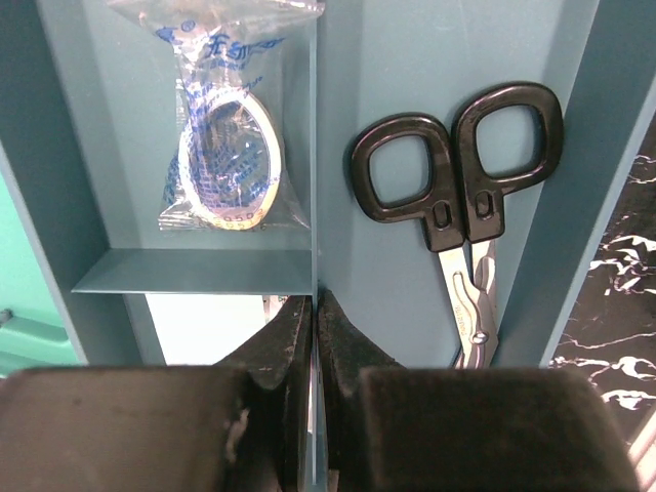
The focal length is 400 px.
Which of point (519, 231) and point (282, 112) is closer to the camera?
point (282, 112)

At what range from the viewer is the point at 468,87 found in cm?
10.9

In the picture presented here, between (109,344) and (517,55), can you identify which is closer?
(517,55)

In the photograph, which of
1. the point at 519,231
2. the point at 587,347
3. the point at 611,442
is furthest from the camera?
the point at 587,347

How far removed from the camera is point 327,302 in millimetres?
130

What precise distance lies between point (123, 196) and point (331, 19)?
8.1 centimetres

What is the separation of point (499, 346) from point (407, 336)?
0.116 feet

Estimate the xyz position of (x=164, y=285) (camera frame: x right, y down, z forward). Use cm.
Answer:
(-4.7, 1.1, 12.1)

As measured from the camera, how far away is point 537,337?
13.0 centimetres

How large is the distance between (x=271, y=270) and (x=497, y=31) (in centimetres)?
9.1

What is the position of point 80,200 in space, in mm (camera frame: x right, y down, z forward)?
(-73, -15, 121)

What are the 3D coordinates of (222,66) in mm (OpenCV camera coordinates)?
(-24, -46, 100)

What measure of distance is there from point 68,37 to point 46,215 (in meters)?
0.05

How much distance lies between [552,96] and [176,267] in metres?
0.12

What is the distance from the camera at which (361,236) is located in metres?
0.13

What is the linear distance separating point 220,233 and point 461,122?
3.19 inches

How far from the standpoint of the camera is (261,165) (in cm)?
11.6

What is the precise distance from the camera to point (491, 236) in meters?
0.13

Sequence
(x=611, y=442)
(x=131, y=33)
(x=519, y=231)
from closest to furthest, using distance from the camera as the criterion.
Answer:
(x=611, y=442) < (x=131, y=33) < (x=519, y=231)

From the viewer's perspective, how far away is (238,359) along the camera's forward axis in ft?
0.28

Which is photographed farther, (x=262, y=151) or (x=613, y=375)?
(x=613, y=375)

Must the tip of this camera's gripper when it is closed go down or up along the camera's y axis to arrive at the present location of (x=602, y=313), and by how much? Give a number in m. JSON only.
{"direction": "down", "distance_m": 0.032}

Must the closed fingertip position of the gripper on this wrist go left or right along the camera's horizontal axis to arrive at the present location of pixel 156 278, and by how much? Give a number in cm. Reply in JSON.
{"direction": "left", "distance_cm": 4.9}

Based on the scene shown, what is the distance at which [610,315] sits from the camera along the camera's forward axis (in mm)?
318

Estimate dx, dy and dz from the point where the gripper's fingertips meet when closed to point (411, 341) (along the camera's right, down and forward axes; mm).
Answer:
(37, 17, 7)

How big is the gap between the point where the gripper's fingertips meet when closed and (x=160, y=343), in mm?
64

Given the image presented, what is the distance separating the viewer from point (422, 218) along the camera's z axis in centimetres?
12.5
